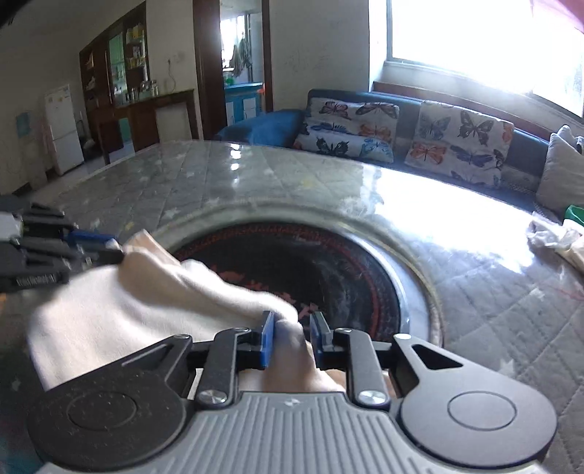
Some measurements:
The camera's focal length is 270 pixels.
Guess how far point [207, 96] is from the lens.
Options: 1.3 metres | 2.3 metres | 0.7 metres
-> 2.3 metres
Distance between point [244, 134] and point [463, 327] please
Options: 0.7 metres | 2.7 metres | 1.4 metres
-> 1.4 metres
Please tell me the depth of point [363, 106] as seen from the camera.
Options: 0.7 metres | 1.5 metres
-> 1.5 metres
